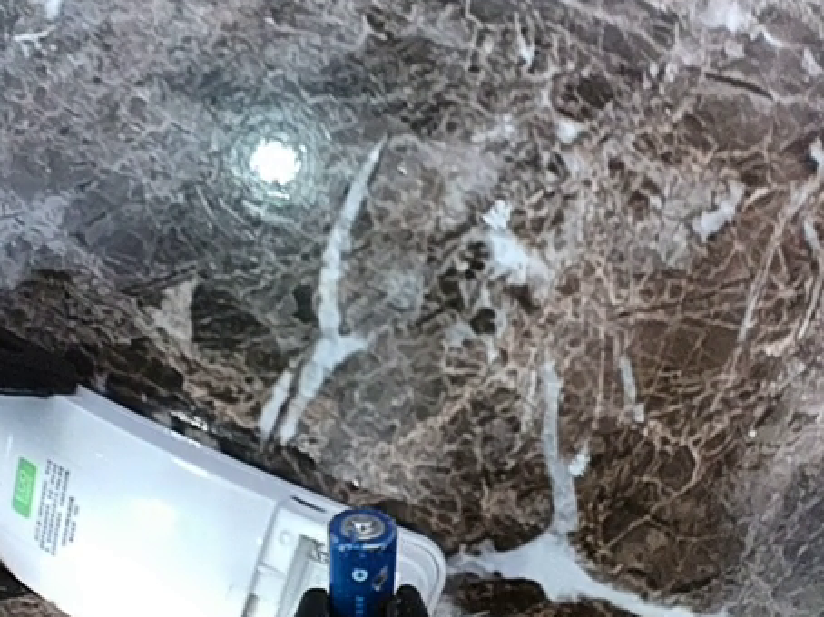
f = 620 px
To make the green ECO sticker at [24, 476] as far from the camera as the blue battery at [363, 536], which way would the green ECO sticker at [24, 476] need to move, away from the camera or toward the camera?
toward the camera
If the blue battery at [363, 536] is nudged a bit to the right in the camera view, does the horizontal gap between it and the green ECO sticker at [24, 476] shrink?
no
If the picture were mirrored vertically, on which side of the green ECO sticker at [24, 476] would the blue battery at [363, 536] show up, left or right?
right
